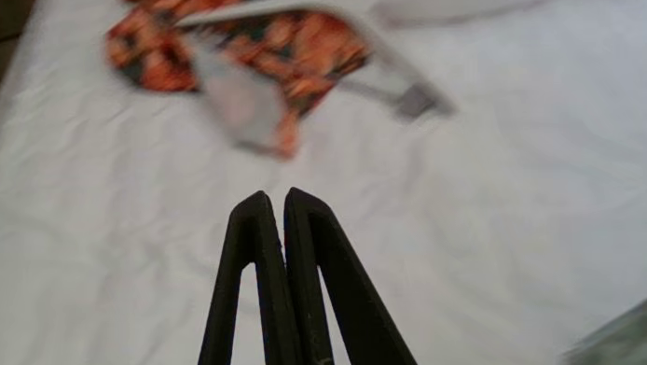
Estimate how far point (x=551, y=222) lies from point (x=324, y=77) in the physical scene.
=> 0.375 metres
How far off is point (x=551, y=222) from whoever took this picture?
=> 0.713 metres
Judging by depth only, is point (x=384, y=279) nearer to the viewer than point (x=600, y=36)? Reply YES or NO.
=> YES
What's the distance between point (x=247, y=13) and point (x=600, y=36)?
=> 0.525 metres
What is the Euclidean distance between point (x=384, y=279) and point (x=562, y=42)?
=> 0.523 metres
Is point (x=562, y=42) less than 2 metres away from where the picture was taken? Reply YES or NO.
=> YES
